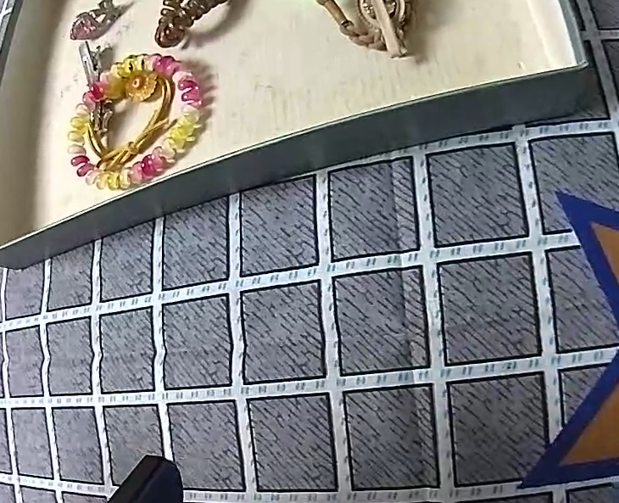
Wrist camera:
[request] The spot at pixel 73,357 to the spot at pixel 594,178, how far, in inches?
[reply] 10
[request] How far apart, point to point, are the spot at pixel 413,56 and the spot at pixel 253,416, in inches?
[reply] 6
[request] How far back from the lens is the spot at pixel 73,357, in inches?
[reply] 9
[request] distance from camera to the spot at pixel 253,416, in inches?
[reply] 8
